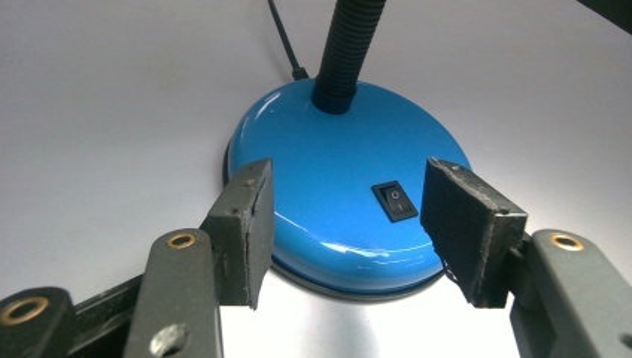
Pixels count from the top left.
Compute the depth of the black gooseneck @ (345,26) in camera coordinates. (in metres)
0.15 metres
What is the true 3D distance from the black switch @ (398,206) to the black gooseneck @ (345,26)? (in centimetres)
9 centimetres
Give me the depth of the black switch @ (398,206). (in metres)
0.15 metres
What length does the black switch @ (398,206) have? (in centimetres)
2 centimetres
